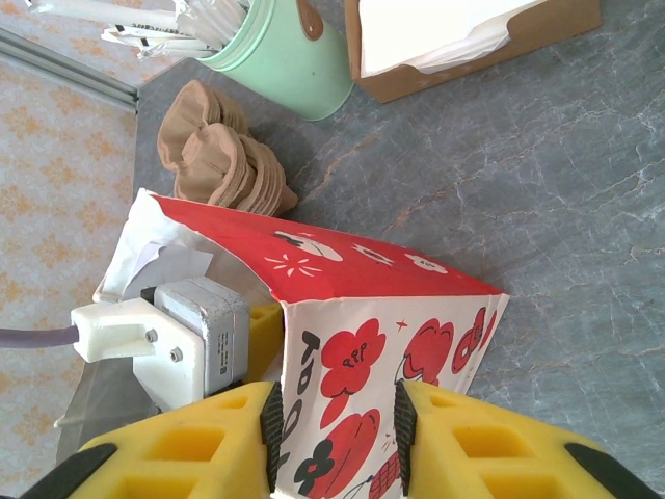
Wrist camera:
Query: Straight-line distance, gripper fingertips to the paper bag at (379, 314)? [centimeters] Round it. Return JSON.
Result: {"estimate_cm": 8}
